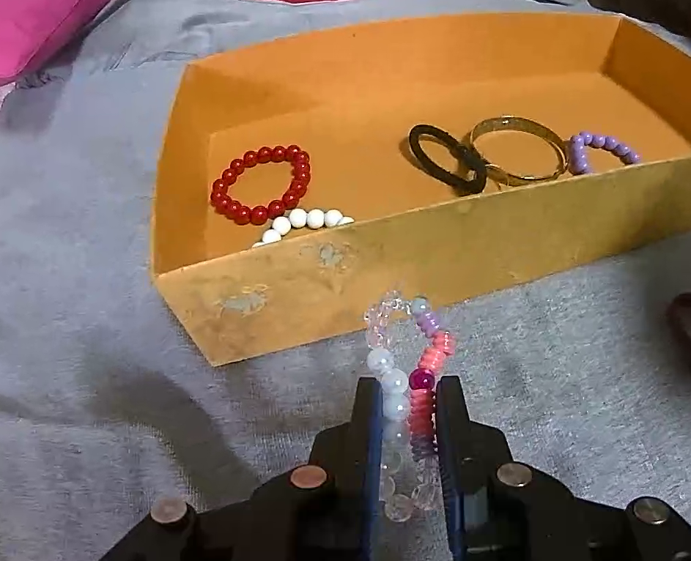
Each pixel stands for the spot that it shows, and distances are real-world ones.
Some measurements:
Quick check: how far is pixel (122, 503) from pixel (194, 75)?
255 millimeters
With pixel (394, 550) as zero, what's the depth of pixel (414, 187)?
107 millimeters
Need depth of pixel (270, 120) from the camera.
313 millimeters
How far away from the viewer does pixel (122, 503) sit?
155 millimeters
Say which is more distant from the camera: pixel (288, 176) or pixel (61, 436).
pixel (288, 176)
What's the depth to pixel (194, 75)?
269 millimeters
